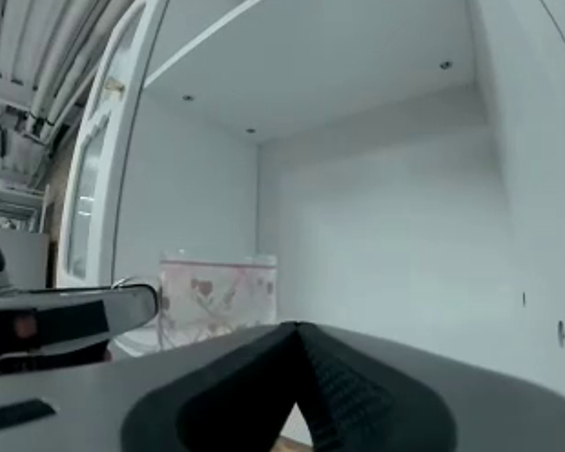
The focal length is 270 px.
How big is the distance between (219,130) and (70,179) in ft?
1.100

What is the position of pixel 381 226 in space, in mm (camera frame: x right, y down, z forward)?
(134, 3, 361)

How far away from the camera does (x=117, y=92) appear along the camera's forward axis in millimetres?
345

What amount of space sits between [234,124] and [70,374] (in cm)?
43.1

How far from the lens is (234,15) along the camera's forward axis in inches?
8.50

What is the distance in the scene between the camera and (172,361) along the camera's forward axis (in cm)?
7.5

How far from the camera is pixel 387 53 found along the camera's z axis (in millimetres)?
258

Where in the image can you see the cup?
[215,292]

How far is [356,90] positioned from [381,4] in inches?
5.59

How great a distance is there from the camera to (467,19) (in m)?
0.189

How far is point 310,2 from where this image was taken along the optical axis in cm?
19.7

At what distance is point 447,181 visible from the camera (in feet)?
1.014

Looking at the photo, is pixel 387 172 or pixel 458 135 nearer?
pixel 458 135

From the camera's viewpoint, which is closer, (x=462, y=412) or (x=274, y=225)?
(x=462, y=412)

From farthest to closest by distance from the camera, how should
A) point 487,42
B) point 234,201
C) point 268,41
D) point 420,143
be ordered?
point 234,201
point 420,143
point 268,41
point 487,42

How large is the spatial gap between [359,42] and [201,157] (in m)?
0.281

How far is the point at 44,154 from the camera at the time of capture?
2.920 meters

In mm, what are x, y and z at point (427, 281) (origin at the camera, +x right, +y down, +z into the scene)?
(178, 73, 318)
